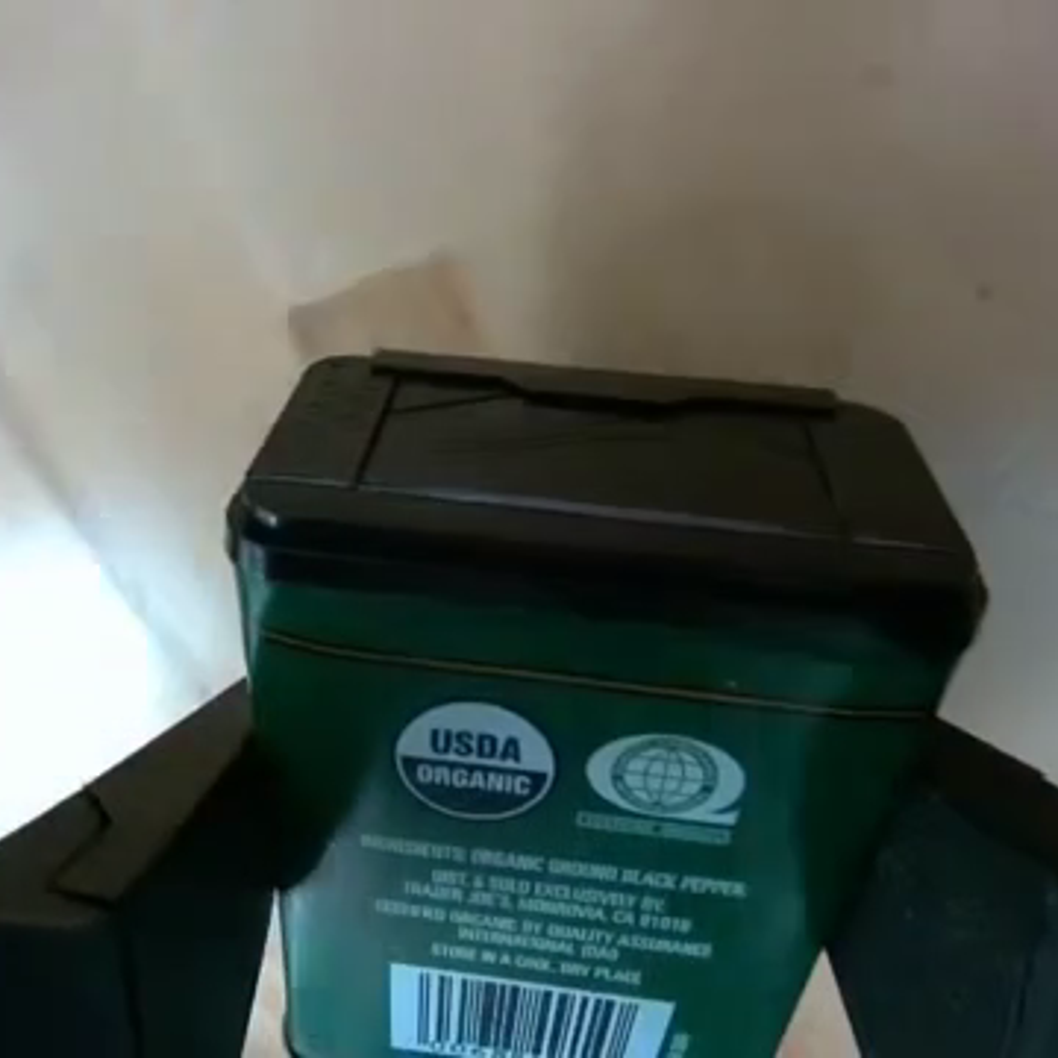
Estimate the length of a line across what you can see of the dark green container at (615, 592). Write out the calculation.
True span ≈ 5.1 cm
Edges: (257, 705), (933, 705)
Span in pixels = 933 − 257 = 676 px
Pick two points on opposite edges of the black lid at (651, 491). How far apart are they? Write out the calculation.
True span ≈ 5.2 cm
Edges: (259, 456), (953, 519)
Span in pixels = √((953 − 259)² + (519 − 456)²) = 697 px
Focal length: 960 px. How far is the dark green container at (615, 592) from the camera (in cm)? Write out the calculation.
Depth = focal length × true span / span in pixels = 960 × 5.1 / 676 = 7.2 cm
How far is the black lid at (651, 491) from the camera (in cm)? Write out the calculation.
Depth = focal length × true span / span in pixels = 960 × 5.2 / 697 = 7.2 cm
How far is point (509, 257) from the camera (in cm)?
10.3
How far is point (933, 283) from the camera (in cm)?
9.4
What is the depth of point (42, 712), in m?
0.168
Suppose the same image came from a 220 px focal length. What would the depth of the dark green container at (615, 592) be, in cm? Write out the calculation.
Depth = focal length × true span / span in pixels = 220 × 5.1 / 676 = 1.7 cm
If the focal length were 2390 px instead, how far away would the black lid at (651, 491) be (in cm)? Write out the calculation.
Depth = focal length × true span / span in pixels = 2390 × 5.2 / 697 = 17.8 cm
